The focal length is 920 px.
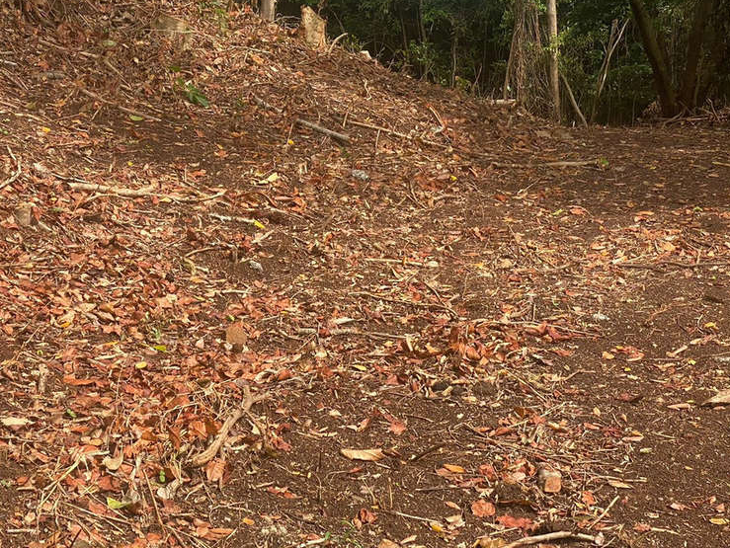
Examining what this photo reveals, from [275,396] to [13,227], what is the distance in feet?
6.19

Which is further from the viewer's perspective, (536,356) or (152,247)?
(152,247)

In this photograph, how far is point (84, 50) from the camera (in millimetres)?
7035

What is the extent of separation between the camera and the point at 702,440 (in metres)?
3.52

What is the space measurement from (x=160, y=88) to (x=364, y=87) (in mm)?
1971

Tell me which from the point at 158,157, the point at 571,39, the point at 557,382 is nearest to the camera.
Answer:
the point at 557,382

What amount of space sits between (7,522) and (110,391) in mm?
891

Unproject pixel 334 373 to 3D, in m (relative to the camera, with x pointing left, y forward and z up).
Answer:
(0.13, 3.95, -0.43)

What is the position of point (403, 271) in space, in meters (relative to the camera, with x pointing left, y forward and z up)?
(-0.21, 5.06, 0.02)

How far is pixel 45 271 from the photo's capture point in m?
4.44

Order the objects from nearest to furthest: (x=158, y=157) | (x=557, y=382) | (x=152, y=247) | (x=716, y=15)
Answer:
1. (x=557, y=382)
2. (x=152, y=247)
3. (x=158, y=157)
4. (x=716, y=15)

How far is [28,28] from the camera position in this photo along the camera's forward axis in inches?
274

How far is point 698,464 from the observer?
3408 millimetres

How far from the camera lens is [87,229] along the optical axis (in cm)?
492

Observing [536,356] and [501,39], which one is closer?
[536,356]

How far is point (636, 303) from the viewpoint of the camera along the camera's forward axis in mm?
4598

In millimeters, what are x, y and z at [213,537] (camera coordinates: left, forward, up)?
(487, 2931, -849)

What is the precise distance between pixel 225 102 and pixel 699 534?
515 centimetres

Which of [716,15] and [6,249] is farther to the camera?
[716,15]

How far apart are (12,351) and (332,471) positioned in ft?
4.77

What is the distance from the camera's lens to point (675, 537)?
10.1 feet

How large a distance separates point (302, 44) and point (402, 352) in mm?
5433

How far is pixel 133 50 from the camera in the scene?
23.9 ft
